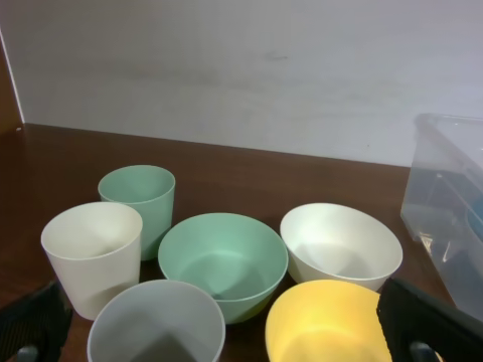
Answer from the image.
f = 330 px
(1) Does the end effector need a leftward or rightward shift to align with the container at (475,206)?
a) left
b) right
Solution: b) right
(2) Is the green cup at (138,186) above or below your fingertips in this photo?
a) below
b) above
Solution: b) above
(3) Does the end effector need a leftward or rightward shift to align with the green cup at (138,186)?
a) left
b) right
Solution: a) left
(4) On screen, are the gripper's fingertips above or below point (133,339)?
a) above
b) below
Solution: a) above
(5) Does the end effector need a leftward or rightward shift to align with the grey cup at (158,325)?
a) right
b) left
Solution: b) left
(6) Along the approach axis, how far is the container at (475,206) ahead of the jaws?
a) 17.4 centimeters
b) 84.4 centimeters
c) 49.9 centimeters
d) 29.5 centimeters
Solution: a) 17.4 centimeters
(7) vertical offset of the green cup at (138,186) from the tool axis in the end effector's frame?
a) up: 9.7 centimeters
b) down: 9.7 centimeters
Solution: b) down: 9.7 centimeters
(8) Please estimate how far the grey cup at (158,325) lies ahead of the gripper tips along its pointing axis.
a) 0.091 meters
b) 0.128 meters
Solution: a) 0.091 meters
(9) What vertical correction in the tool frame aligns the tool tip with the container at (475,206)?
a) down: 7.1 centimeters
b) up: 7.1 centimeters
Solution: a) down: 7.1 centimeters
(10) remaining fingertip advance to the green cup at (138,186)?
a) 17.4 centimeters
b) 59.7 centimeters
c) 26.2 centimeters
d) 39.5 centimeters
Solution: c) 26.2 centimeters
